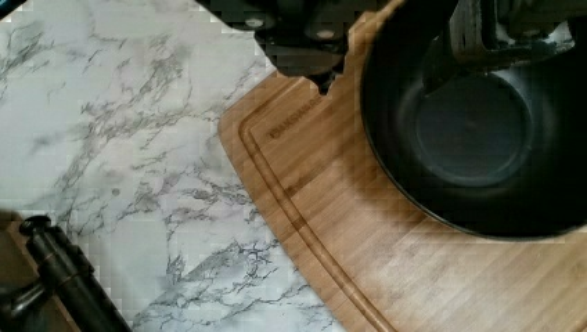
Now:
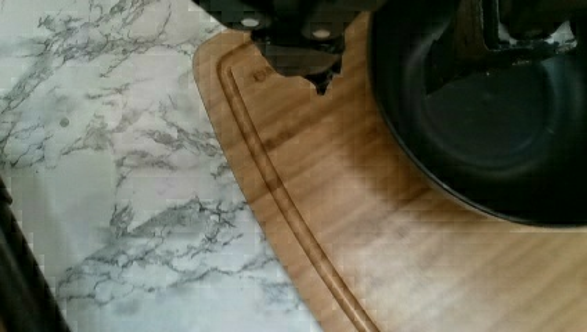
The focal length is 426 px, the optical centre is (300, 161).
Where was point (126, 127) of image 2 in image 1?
[169, 189]
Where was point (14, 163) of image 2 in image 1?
[79, 232]
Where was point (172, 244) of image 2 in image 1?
[220, 283]
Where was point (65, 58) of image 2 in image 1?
[108, 137]
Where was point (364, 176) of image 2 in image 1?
[375, 207]
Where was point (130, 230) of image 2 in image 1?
[184, 275]
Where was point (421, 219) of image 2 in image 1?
[427, 238]
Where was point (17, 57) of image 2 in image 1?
[68, 141]
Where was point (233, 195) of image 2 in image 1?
[265, 236]
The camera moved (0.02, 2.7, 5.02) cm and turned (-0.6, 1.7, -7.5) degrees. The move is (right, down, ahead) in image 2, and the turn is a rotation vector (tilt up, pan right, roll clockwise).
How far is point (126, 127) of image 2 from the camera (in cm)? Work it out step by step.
In image 1: (169, 189)
Lens distortion: small
With the camera's turn undone = (169, 189) rotated by (0.6, -1.7, 7.5) degrees = (153, 166)
Shift in y = 166 − 127 = 39 px
Pixels from centre = 166 − 161 = 5 px
Depth = (focal length × move down − pixels from centre × move ahead) / shift = (426 × 2.7 − 5 × 5.02) / 39 = (1150.2 − 25.1) / 39 = 1125.1 / 39 = 28.8 cm
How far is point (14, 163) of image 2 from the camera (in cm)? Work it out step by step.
In image 1: (79, 232)
Lens distortion: small
With the camera's turn undone = (79, 232) rotated by (0.6, -1.7, 7.5) degrees = (56, 198)
Shift in x = 56 − 14 = 42 px
Pixels from centre = 56 − 300 = -244 px
Depth = (focal length × move right − pixels from centre × move ahead) / shift = (426 × 0.02 − (-244) × 5.02) / 42 = (8.52 − (-1224.88)) / 42 = 1233.4 / 42 = 29.4 cm
